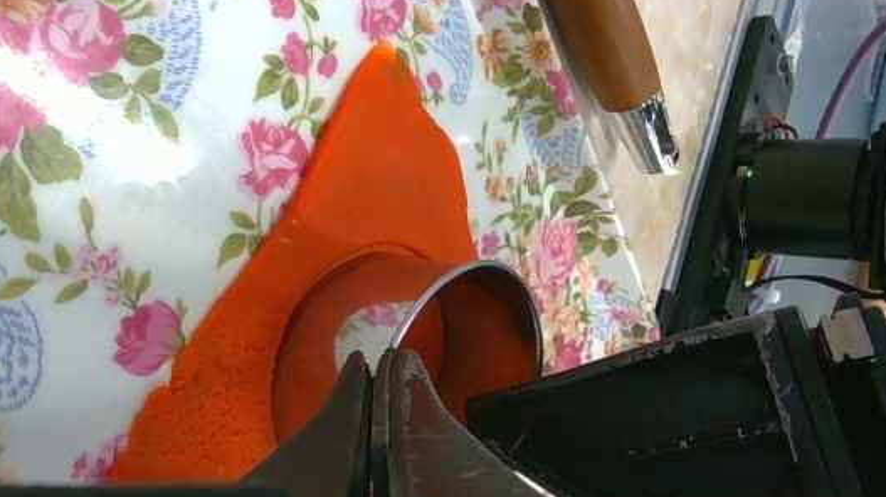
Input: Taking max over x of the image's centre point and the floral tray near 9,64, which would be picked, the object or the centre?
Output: The centre
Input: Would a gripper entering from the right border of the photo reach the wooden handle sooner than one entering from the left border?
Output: Yes
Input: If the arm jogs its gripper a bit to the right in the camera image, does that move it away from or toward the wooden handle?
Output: Toward
